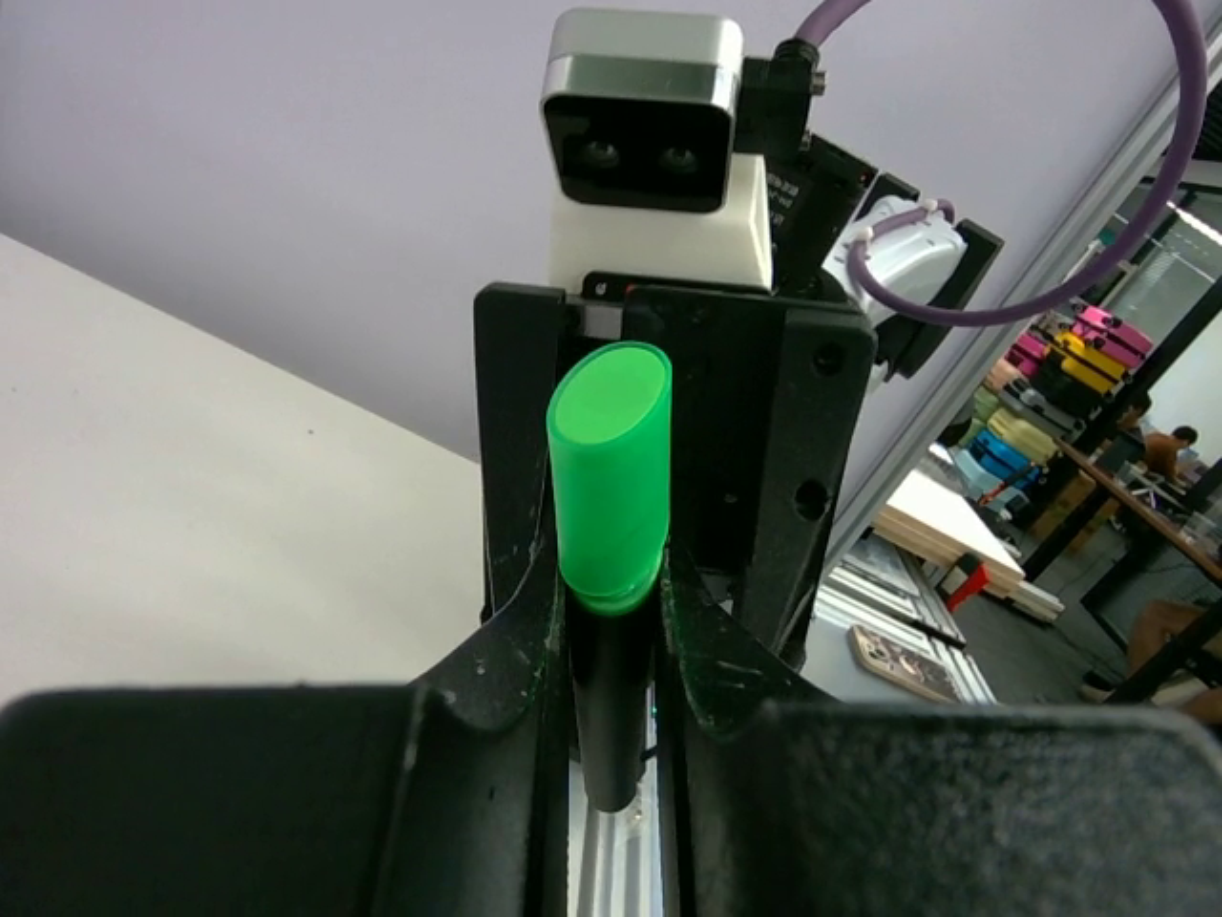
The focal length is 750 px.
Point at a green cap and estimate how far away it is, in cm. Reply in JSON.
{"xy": [608, 411], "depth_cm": 10.7}
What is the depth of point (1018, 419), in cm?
429.9
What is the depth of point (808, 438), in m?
0.174
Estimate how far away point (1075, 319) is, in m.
4.417
